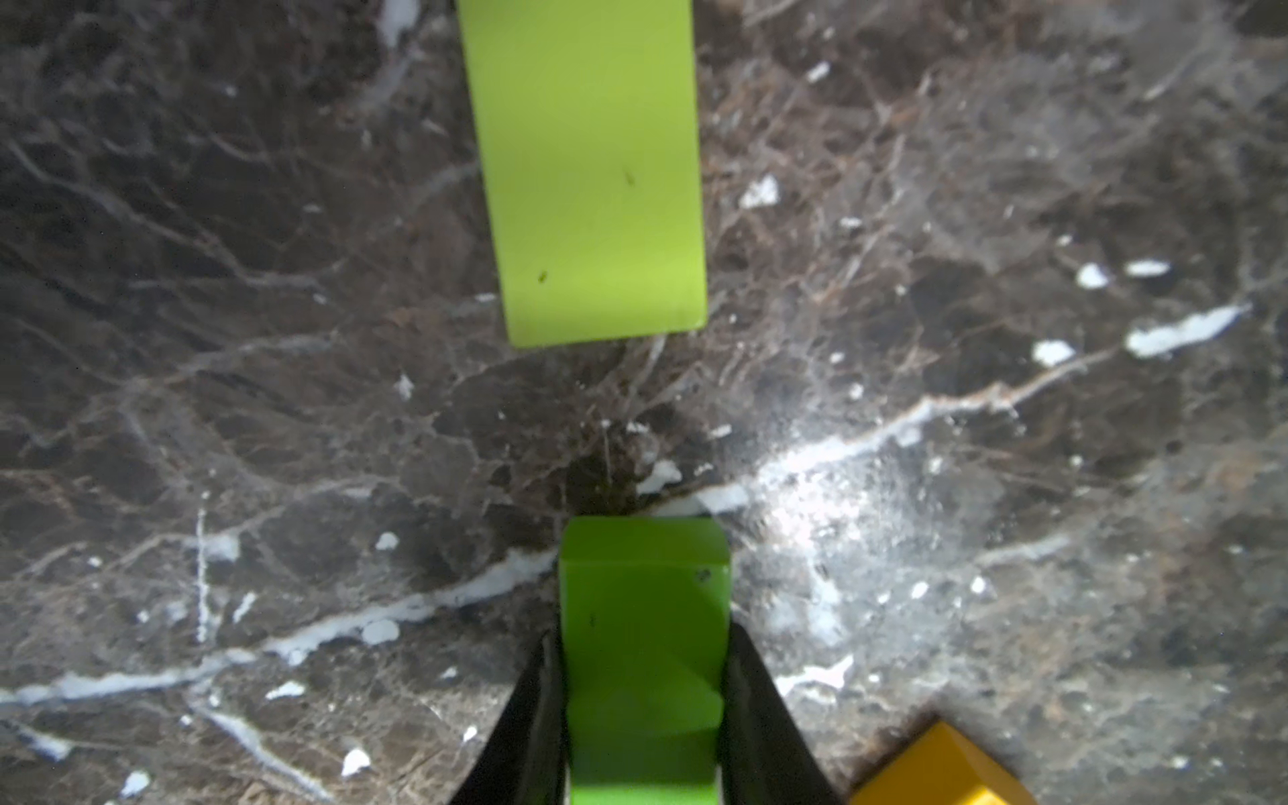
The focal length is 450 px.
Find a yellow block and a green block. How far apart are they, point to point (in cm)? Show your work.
Yellow block: at (941, 773), depth: about 9.4 cm
Green block: at (583, 88), depth: about 6.0 cm
Difference across the image: about 13.3 cm
Depth difference = 9.4 - 6.0 = 3.4 cm
Total distance = sqrt(difference across the image^2 + depth difference^2) = sqrt(13.3^2 + 3.4^2) = 13.7 cm
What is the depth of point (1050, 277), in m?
0.079
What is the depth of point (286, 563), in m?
0.093
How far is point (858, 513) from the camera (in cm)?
8.9
